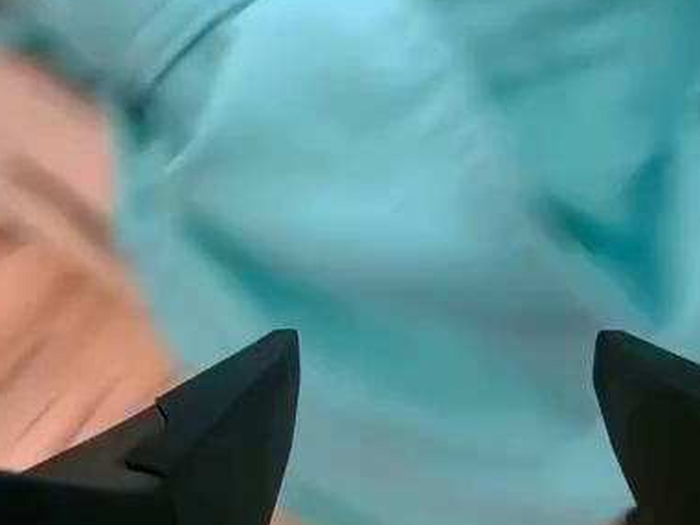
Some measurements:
Prompt: Is the point at x=162, y=369 at a shallower depth than the point at x=208, y=492?
[1] Yes [2] No
Response: [2]

Prompt: Say the depth of the point at x=135, y=424.
[1] 0.072 m [2] 0.017 m [3] 0.035 m
Response: [1]

Prompt: camera to the point at x=56, y=371 distance pls
[1] 0.646 m [2] 0.174 m [3] 0.335 m
Response: [3]

Prompt: How far from the camera would you say the point at x=94, y=448 is?
[1] 0.067 m [2] 0.117 m
Response: [1]

Prompt: Say the depth of the point at x=168, y=423.
[1] 0.110 m [2] 0.071 m
Response: [2]

Prompt: what's the real distance the point at x=208, y=492 to the point at x=162, y=369
[1] 0.296 m [2] 0.159 m [3] 0.551 m [4] 0.085 m
Response: [1]

Prompt: Between the point at x=135, y=424 and the point at x=56, y=371, what's the distance?
[1] 1.360 m [2] 0.637 m [3] 2.904 m [4] 0.298 m
Response: [4]

Prompt: What's the distance from my viewpoint to the point at x=54, y=112?
[1] 0.329 m [2] 0.195 m
Response: [2]

